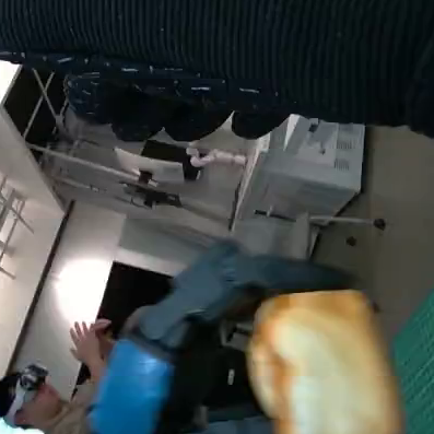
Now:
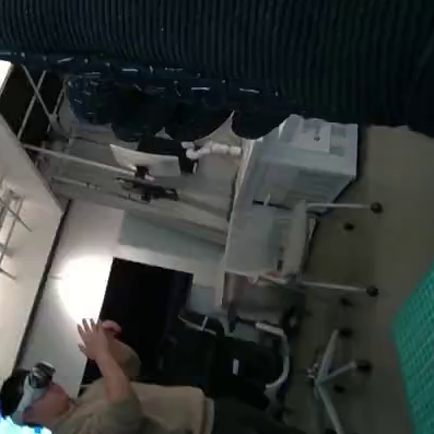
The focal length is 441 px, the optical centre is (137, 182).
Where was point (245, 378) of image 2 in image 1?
[241, 388]
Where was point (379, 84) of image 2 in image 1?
on the gripper
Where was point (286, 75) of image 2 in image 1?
on the gripper
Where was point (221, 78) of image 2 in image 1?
on the gripper
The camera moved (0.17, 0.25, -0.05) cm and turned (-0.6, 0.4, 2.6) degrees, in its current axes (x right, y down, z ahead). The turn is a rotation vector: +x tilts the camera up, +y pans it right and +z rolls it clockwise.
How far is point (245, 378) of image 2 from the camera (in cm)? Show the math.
Same point in image 1: (241, 388)
Lens distortion: small
With the camera's turn undone = (241, 388) rotated by (0.6, -0.4, -2.6) degrees = (246, 377)
Disparity in x = 246 − 245 = 1 px, too small to triangulate
Estimated depth ≈ 259.6 cm
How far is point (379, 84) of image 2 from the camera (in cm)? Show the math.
Same point in image 1: it moves with the camera, so can't triangulate
Estimated depth ≈ 7.1 cm
